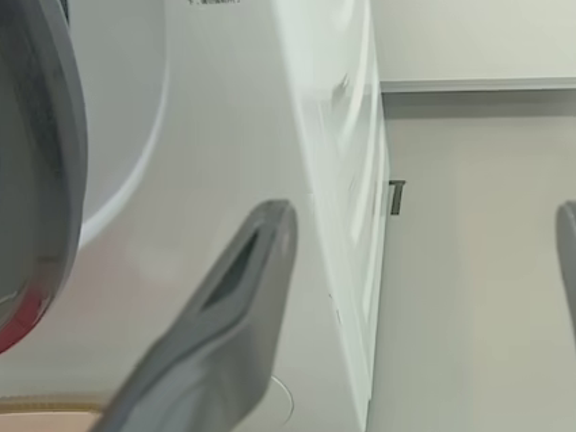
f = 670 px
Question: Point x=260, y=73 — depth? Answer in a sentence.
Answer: The camera is separated from point x=260, y=73 by 37.4 cm.

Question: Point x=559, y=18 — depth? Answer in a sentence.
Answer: The camera is separated from point x=559, y=18 by 88.5 cm.

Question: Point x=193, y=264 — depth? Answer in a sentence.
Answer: The camera is separated from point x=193, y=264 by 47.4 cm.

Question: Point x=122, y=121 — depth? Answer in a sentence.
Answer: The camera is separated from point x=122, y=121 by 42.8 cm.

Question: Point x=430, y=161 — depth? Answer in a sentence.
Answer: The camera is separated from point x=430, y=161 by 94.7 cm.

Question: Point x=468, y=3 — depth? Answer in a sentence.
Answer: The camera is separated from point x=468, y=3 by 90.2 cm.

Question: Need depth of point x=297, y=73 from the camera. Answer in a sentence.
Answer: Point x=297, y=73 appears at a camera distance of 37.7 cm.

